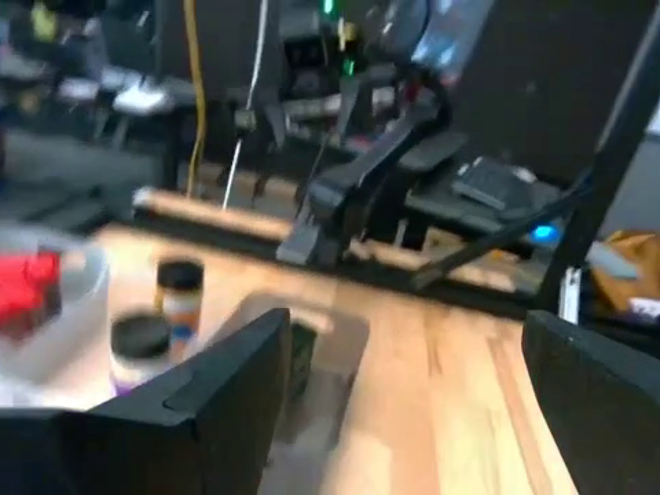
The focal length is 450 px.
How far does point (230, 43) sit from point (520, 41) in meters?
1.537

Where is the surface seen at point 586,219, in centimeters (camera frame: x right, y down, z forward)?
(37.9, -4.2, 63.5)

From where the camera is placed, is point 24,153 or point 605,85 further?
point 24,153

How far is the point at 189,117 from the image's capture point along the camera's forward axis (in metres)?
2.229

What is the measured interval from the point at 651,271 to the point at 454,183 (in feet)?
2.479

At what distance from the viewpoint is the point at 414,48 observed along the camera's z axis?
3.351ft

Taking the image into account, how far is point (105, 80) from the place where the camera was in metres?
1.940

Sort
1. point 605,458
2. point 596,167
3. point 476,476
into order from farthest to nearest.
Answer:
1. point 596,167
2. point 476,476
3. point 605,458

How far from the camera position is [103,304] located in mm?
515

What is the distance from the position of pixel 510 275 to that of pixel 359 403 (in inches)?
19.02

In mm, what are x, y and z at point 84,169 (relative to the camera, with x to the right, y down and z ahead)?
(-1491, -472, 2787)

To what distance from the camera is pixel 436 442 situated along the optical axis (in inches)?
17.73

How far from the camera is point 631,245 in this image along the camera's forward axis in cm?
137.0

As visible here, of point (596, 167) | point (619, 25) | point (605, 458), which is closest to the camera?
point (605, 458)

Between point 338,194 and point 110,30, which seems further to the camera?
point 110,30

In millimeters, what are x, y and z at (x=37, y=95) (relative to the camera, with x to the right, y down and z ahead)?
(-1127, -587, 1777)

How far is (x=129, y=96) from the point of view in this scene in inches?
69.68

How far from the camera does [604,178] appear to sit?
2.002 ft

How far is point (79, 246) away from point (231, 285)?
19.9cm

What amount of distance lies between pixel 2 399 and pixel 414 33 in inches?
39.21

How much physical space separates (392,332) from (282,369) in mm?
535

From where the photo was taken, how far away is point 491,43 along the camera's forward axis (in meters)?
2.346

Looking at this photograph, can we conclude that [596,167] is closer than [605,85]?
Yes
